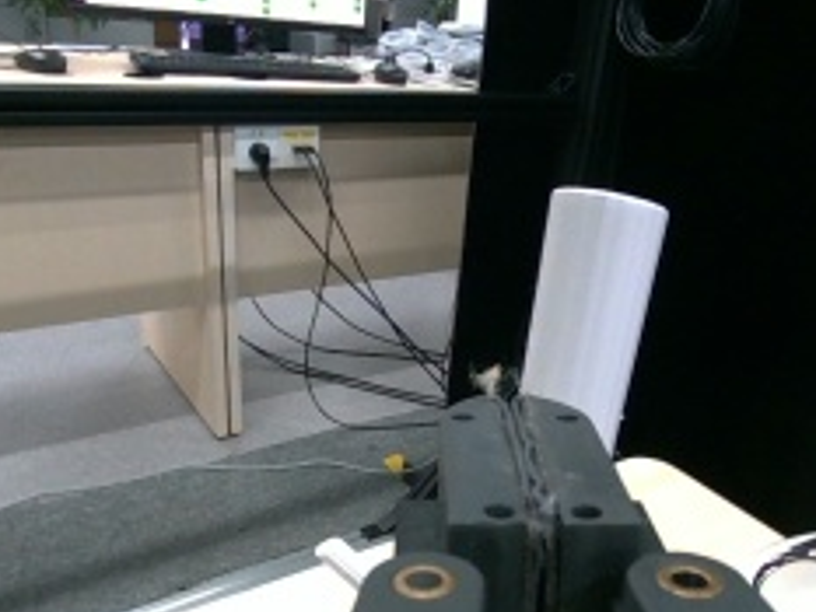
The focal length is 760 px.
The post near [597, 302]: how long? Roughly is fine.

Probably 3 cm.

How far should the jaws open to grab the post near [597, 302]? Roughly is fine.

That'd be about 2 cm.

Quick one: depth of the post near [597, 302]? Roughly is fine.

Somewhere near 12 cm.

